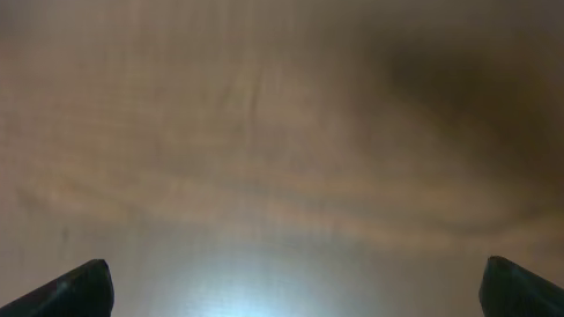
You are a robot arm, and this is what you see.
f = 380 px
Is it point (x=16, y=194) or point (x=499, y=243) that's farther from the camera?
point (x=16, y=194)
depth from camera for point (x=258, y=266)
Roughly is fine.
257 millimeters
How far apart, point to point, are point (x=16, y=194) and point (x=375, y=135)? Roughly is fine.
276 millimeters
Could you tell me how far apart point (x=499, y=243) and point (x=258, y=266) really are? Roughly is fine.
157 millimeters
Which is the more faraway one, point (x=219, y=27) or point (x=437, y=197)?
point (x=219, y=27)
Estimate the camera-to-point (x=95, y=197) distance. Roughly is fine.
284 millimeters
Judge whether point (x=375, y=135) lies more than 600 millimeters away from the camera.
no
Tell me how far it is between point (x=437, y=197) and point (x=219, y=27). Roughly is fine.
200 millimeters
